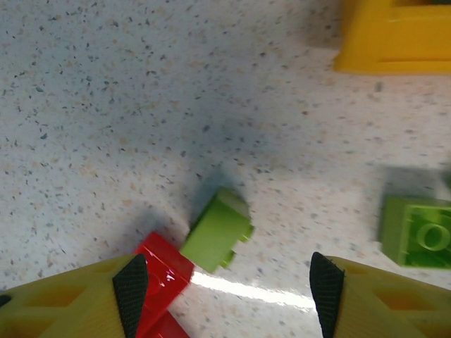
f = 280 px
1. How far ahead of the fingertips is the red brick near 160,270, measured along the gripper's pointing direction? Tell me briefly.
29 mm.
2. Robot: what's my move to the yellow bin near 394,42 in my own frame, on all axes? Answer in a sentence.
That's 64 mm right, 69 mm up and 50 mm forward.
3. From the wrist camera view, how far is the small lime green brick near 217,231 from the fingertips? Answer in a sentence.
It measures 32 mm.
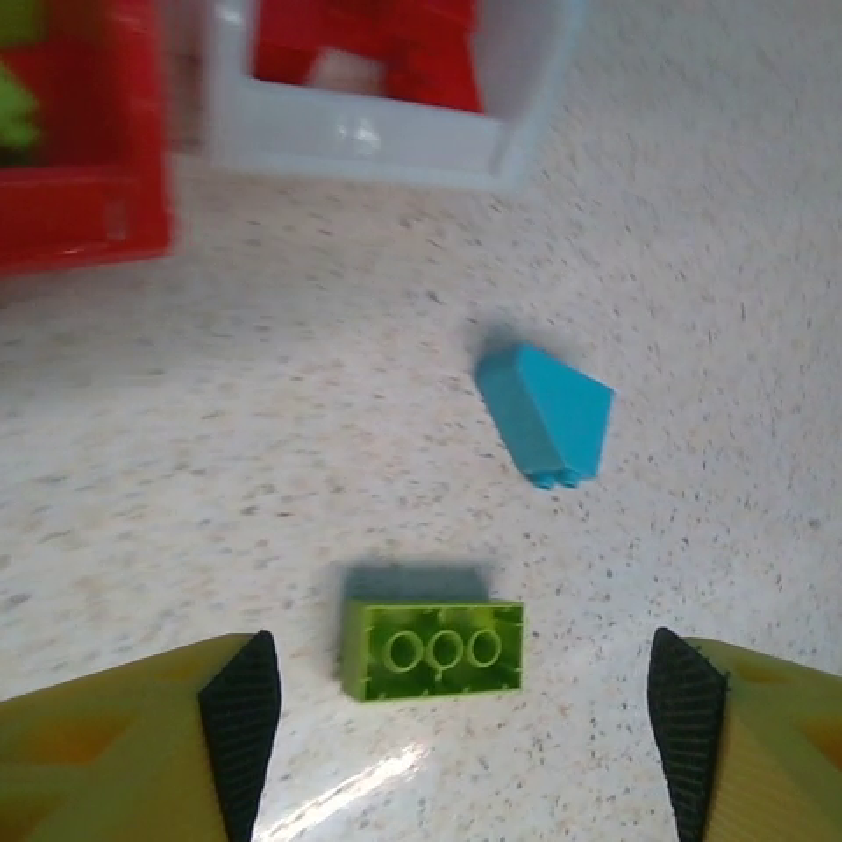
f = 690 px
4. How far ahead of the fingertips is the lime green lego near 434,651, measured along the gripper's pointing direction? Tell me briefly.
111 mm.
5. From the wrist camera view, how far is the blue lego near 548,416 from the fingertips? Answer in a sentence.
It measures 173 mm.
